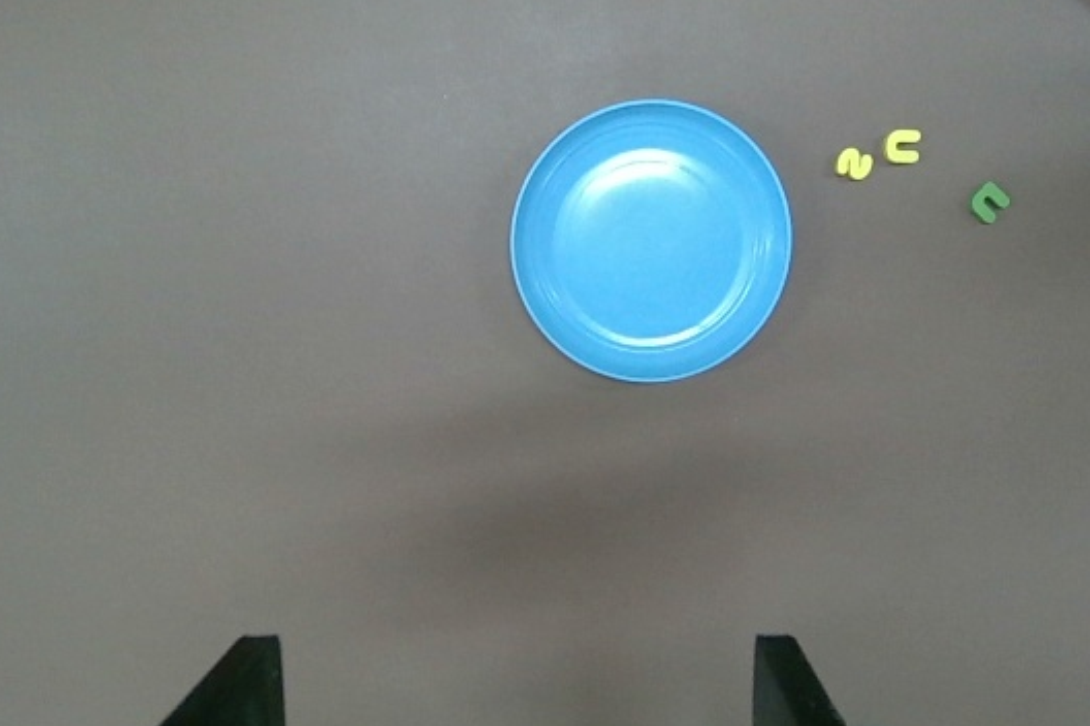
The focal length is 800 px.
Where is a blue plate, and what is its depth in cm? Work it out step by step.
Position in the image: (651, 225)
Endpoints: (510, 240), (791, 240)
Span in pixels = 791 − 510 = 281 px
True span ≈ 19.8 cm
Depth = focal length × true span / span in pixels = 800 × 19.8 / 281 = 56.4 cm
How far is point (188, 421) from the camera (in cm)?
60.6
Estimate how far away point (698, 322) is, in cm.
59.0
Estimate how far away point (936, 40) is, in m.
0.565
